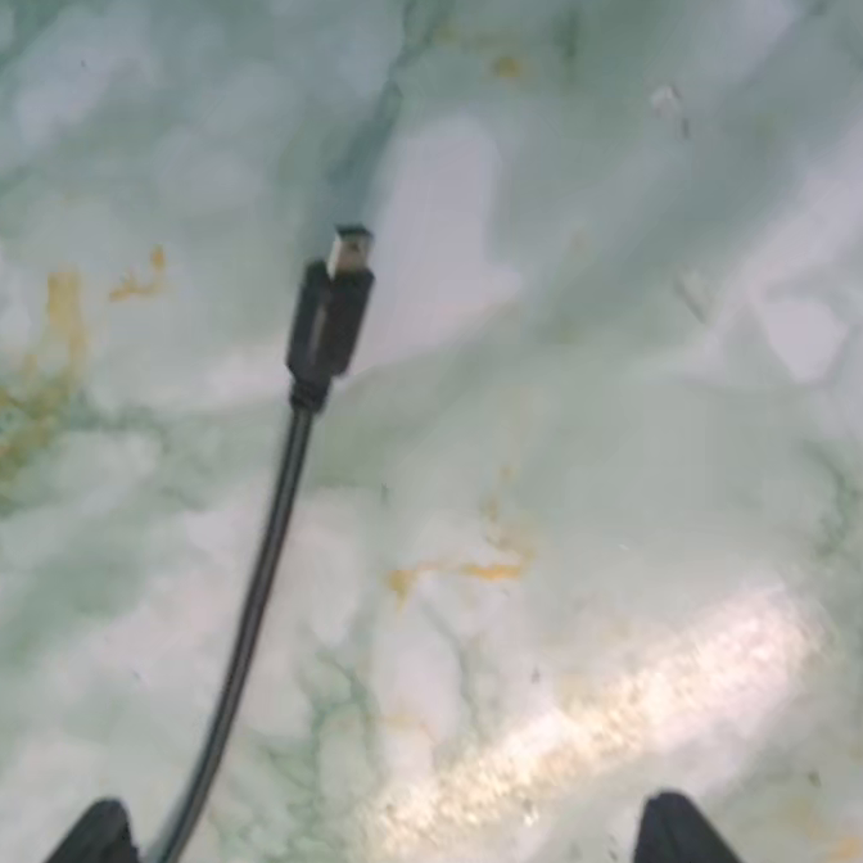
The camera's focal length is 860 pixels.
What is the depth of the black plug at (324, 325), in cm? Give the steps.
Real size ≈ 3.1 cm
Opposite edges: (302, 410), (352, 226)
Size in pixels = √((352 − 302)² + (410 − 226)²) = 191 px
Depth = focal length × real size / size in pixels = 860 × 3.1 / 191 = 14.0 cm
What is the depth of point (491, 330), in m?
0.148
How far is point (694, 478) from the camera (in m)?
0.147
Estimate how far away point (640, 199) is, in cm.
13.8
